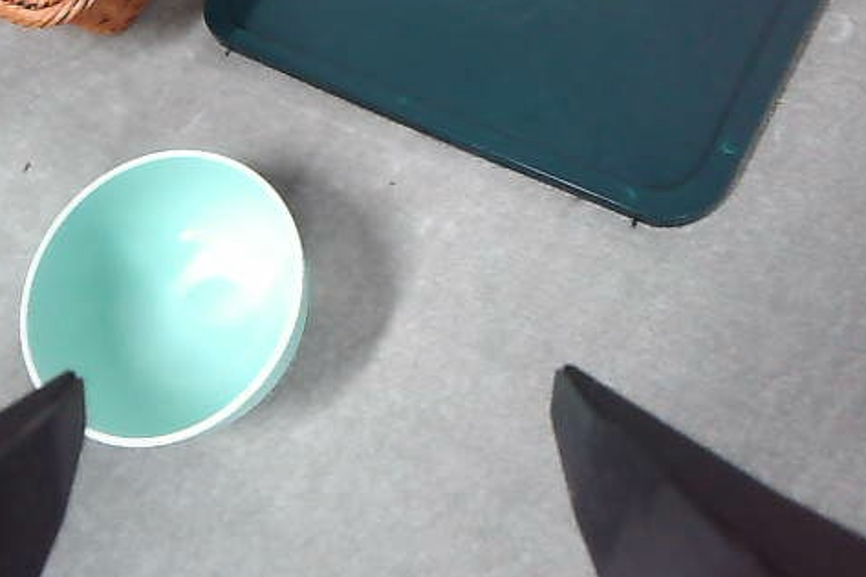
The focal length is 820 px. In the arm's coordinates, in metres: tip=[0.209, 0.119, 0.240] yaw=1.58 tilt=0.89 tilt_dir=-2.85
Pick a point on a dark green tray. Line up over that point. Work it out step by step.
Dark green tray: at (586, 17)
Going straight down, the gripper lands at: (504, 529)
Error right in the picture ≈ 0.059 m
Error up in the picture ≈ 0.212 m
Picture right, in the arm's axes = (cos(yaw), sin(yaw)) = (cos(1.58), sin(1.58)) = (-0.009, 1.000)
Picture up, in the arm's axes = (-sin(yaw), cos(yaw)) = (-1.000, -0.009)
Move = error right × picture right + error up × picture up = 0.059 × (-0.009, 1.000) + 0.212 × (-1.000, -0.009) = (-0.213, 0.057) m
New position = tip + move = (0.209, 0.119) + (-0.213, 0.057) = (-0.004, 0.176) m
Distance to move = √((-0.213)² + 0.057²) = 0.220 m
Lined up already (within 0.02 m)? 0.220 ≥ 0.02, so no
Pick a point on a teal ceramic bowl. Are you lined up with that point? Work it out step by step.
Teal ceramic bowl: at (167, 292)
Going straight down, the gripper lands at: (504, 529)
Error right in the picture ≈ -0.141 m
Error up in the picture ≈ 0.103 m
Picture right, in the arm's axes = (cos(yaw), sin(yaw)) = (cos(1.58), sin(1.58)) = (-0.009, 1.000)
Picture up, in the arm's axes = (-sin(yaw), cos(yaw)) = (-1.000, -0.009)
Move = error right × picture right + error up × picture up = -0.141 × (-0.009, 1.000) + 0.103 × (-1.000, -0.009) = (-0.102, -0.142) m
New position = tip + move = (0.209, 0.119) + (-0.102, -0.142) = (0.107, -0.023) m
Distance to move = √((-0.102)² + (-0.142)²) = 0.175 m
Lined up (within 0.02 m)? 0.175 ≥ 0.02, so no
